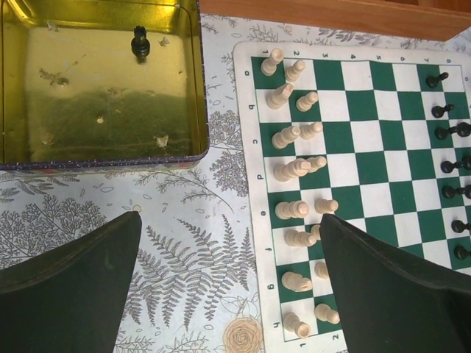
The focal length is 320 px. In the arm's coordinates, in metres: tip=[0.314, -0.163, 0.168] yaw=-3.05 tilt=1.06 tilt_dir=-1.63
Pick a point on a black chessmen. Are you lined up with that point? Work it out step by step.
Black chessmen: at (433, 80)
Where the gripper would land if lowered vertically: (188, 225)
Offset right in the picture ≈ 0.298 m
Offset up in the picture ≈ 0.185 m
Picture right, in the arm's axes = (cos(yaw), sin(yaw)) = (cos(-3.05), sin(-3.05)) = (-0.996, -0.091)
Picture up, in the arm's axes = (-sin(yaw), cos(yaw)) = (0.091, -0.996)
Move = offset right × picture right + offset up × picture up = 0.298 × (-0.996, -0.091) + 0.185 × (0.091, -0.996) = (-0.280, -0.211) m
New position = tip + move = (0.314, -0.163) + (-0.280, -0.211) = (0.034, -0.374) m
Length of the move = √((-0.280)² + (-0.211)²) = 0.351 m
Lined up (within 0.02 m)? 0.351 ≥ 0.02, so no
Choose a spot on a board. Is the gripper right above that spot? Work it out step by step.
Board: at (383, 178)
Where the gripper would land if lowered vertically: (188, 225)
Offset right in the picture ≈ 0.220 m
Offset up in the picture ≈ 0.056 m
Picture right, in the arm's axes = (cos(yaw), sin(yaw)) = (cos(-3.05), sin(-3.05)) = (-0.996, -0.091)
Picture up, in the arm's axes = (-sin(yaw), cos(yaw)) = (0.091, -0.996)
Move = offset right × picture right + offset up × picture up = 0.220 × (-0.996, -0.091) + 0.056 × (0.091, -0.996) = (-0.214, -0.076) m
New position = tip + move = (0.314, -0.163) + (-0.214, -0.076) = (0.100, -0.239) m
Length of the move = √((-0.214)² + (-0.076)²) = 0.227 m
Lined up (within 0.02 m)? 0.227 ≥ 0.02, so no
